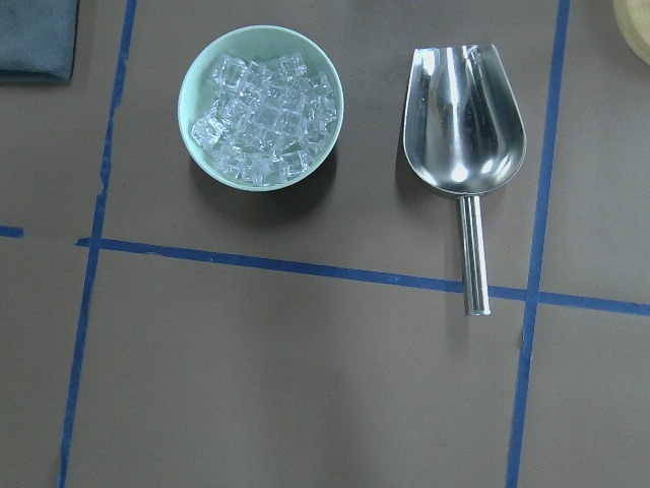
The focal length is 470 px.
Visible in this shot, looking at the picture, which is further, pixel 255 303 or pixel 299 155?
pixel 255 303

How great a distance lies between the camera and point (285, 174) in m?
0.384

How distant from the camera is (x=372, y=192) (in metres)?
0.424

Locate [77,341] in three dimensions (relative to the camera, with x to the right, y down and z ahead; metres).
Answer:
(-0.232, 0.092, 0.438)

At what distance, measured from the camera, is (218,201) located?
43.5 centimetres

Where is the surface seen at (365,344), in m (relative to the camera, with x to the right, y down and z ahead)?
(0.035, 0.091, 0.419)

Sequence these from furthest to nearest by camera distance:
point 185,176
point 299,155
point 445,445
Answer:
point 185,176
point 445,445
point 299,155

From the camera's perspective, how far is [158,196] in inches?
17.30

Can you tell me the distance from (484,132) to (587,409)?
0.252 m

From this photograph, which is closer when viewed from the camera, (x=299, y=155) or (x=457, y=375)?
(x=299, y=155)

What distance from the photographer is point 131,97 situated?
1.462 feet

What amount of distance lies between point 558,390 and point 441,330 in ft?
0.364

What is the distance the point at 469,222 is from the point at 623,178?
157mm

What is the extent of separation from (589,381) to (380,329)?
184 mm

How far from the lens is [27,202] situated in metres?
0.448

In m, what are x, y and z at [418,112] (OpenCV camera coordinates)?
(0.078, -0.110, 0.397)

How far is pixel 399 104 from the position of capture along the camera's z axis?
1.397 feet

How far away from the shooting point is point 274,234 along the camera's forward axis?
430 millimetres

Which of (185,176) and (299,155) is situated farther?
(185,176)

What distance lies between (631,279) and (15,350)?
0.563 meters

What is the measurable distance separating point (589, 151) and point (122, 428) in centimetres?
48.8

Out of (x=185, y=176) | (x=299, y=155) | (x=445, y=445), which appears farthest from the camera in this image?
(x=185, y=176)

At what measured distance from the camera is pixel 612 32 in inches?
16.37
